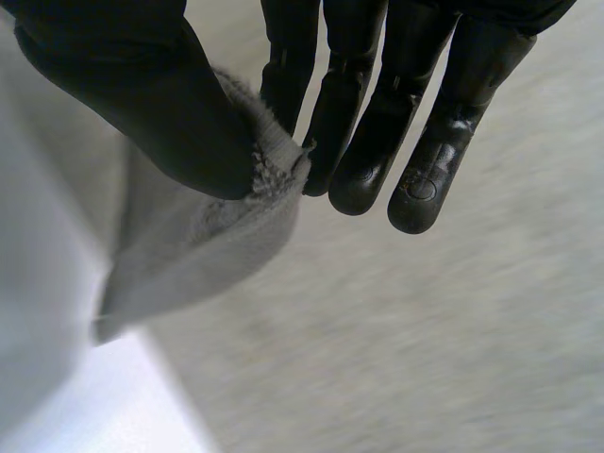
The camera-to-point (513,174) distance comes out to 22.0 inches.
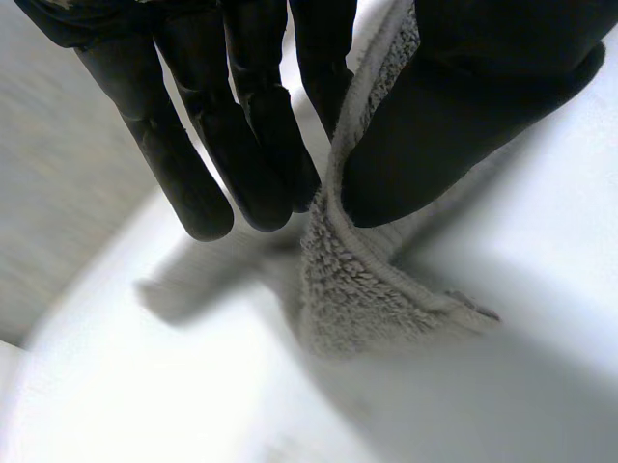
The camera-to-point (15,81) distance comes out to 20.8 inches.
